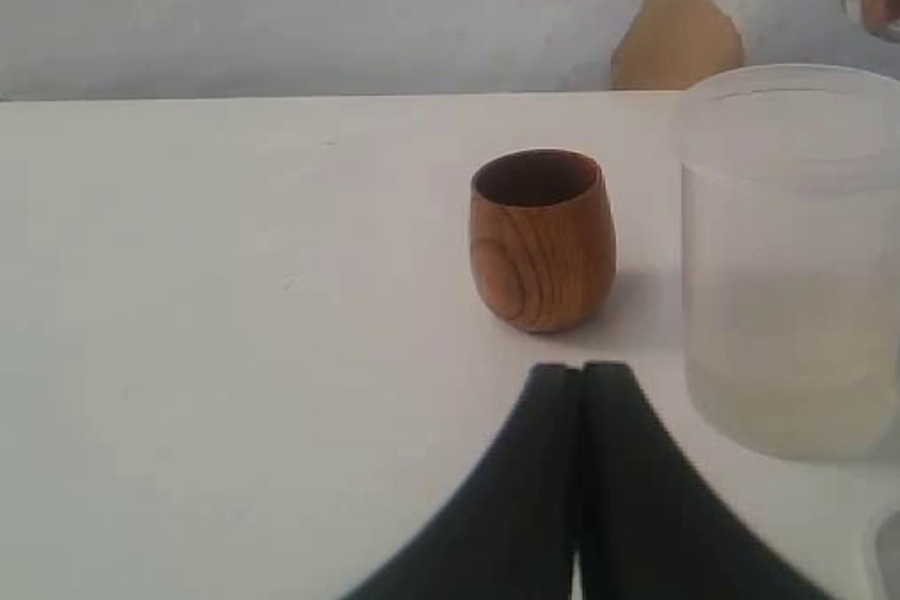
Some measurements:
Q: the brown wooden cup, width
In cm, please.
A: Side to side, the width of the brown wooden cup is about 7.1 cm.
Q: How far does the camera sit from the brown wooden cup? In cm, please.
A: Seen from the camera, the brown wooden cup lies at a depth of 40.4 cm.
